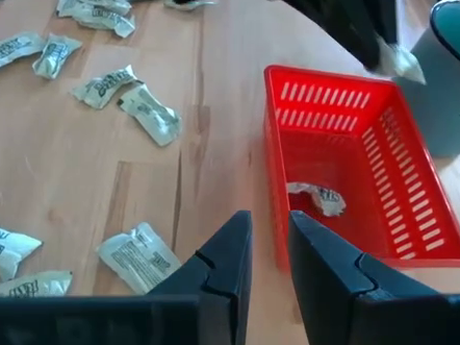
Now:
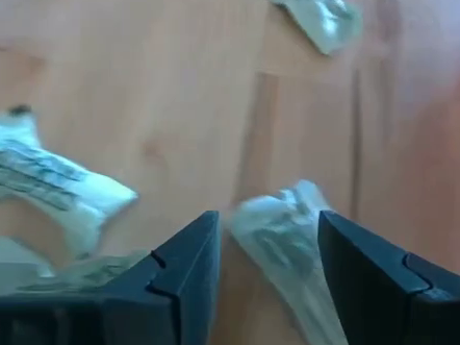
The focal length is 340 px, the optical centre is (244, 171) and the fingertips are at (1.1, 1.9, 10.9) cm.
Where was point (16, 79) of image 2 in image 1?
out of view
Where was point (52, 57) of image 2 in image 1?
out of view
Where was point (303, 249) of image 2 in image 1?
[139, 259]
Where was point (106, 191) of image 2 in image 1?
[22, 242]
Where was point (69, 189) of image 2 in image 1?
out of view
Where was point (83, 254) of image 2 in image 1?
[8, 279]
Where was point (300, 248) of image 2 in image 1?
[138, 259]
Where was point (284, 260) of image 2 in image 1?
[129, 266]
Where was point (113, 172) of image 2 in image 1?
[26, 231]
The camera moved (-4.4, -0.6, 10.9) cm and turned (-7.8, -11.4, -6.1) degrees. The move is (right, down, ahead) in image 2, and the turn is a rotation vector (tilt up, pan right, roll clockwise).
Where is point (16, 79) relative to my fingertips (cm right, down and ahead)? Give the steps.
In image 1: out of view, so can't triangulate
Estimated depth ~ 13.7 cm
Right of the camera = (x - centre x) * depth / focal length = (16 - 244) * 13.7 / 340 = -9.2 cm
Down from the camera = (y - centre y) * depth / focal length = (79 - 171) * 13.7 / 340 = -3.7 cm
Offset = (right, down, depth) - fingertips = (-9.2, -3.7, 13.7) - (1.1, 1.9, 10.9) = (-10.3, -5.6, 2.8) cm
Between the fingers? no
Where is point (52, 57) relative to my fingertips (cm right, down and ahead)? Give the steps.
In image 1: out of view, so can't triangulate
Estimated depth ~ 14.3 cm
Right of the camera = (x - centre x) * depth / focal length = (52 - 244) * 14.3 / 340 = -8.1 cm
Down from the camera = (y - centre y) * depth / focal length = (57 - 171) * 14.3 / 340 = -4.8 cm
Offset = (right, down, depth) - fingertips = (-8.1, -4.8, 14.3) - (1.1, 1.9, 10.9) = (-9.2, -6.7, 3.4) cm
Between the fingers? no
